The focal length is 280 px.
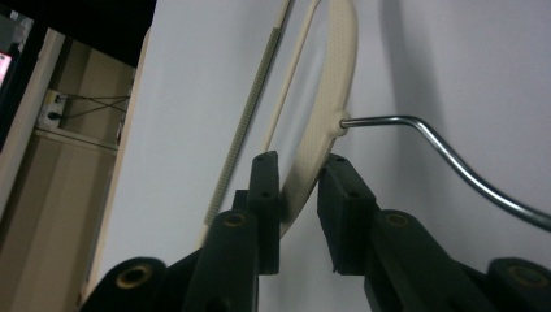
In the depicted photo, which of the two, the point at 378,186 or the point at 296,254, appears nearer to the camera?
the point at 378,186

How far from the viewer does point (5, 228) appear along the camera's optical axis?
3.832ft

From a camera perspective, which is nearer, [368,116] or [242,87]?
[368,116]

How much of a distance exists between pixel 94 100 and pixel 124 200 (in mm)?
1408

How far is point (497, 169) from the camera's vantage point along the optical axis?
10.4cm

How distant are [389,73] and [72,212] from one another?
1621 millimetres

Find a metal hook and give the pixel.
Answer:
(448,156)

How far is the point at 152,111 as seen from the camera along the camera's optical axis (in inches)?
13.76

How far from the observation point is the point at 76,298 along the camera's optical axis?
4.287 ft

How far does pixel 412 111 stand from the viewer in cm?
13.0

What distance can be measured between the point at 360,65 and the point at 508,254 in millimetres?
108

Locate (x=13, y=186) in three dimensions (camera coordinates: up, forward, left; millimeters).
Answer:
(-131, 1201, 1125)

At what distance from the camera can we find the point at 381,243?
66 millimetres

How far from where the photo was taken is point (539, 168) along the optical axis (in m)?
0.096

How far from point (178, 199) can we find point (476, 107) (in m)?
0.228

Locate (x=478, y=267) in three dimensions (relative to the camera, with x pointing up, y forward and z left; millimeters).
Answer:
(-40, 100, -73)

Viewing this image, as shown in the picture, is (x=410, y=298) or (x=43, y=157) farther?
(x=43, y=157)

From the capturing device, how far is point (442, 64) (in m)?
0.126
